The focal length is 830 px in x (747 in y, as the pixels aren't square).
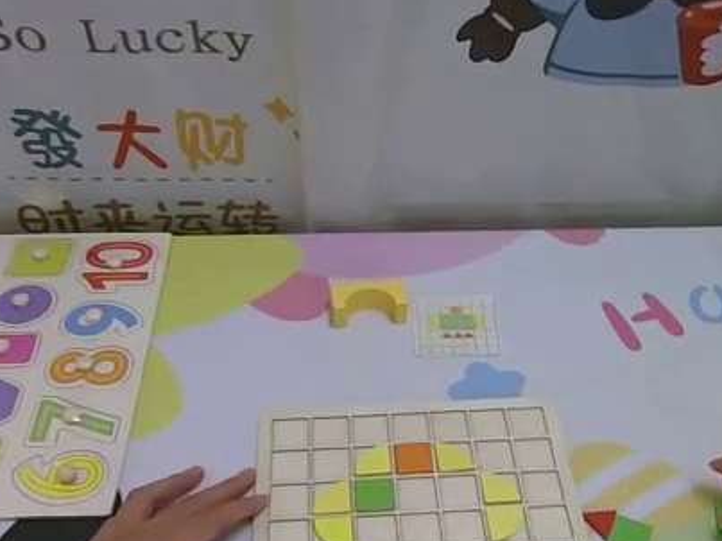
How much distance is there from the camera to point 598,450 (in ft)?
1.94

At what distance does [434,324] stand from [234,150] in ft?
0.83

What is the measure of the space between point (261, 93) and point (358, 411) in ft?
1.01

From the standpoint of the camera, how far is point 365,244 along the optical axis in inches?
30.36

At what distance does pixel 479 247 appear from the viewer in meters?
0.76

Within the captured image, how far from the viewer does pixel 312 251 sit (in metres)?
0.76

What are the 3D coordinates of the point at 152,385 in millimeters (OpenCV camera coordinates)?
(-159, 98, 641)

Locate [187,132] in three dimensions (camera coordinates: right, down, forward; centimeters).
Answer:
(-15.1, -13.4, 73.8)

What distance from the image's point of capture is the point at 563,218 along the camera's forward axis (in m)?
0.80

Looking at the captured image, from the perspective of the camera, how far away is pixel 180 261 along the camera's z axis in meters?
0.74

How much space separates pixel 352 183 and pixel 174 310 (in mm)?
202

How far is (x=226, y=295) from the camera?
2.328 ft

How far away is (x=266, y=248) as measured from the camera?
2.463ft

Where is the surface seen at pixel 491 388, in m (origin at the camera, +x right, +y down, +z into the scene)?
(0.101, 0.102, 0.633)

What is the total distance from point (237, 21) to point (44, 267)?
0.28 metres

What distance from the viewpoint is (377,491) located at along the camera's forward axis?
0.57 meters
